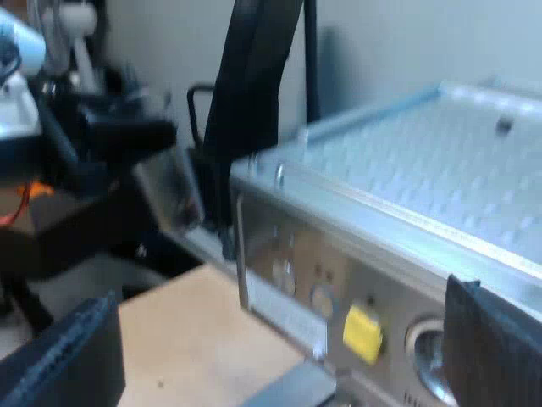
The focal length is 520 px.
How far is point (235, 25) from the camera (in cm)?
109.1
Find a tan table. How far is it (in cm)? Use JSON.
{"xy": [196, 339], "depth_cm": 64.2}
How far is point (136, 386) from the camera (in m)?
0.583
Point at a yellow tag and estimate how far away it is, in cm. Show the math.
Position in the image: (363, 331)
Edge pixels: (345, 318), (380, 349)
Size in the image = sqrt((380 - 345)^2 + (349 - 318)^2) = 47 px
Actual size: about 2.1 cm
Distance = focal length * actual size / size in the image = 520 * 2.1 / 47 = 23.2 cm
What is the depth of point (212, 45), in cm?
193.8
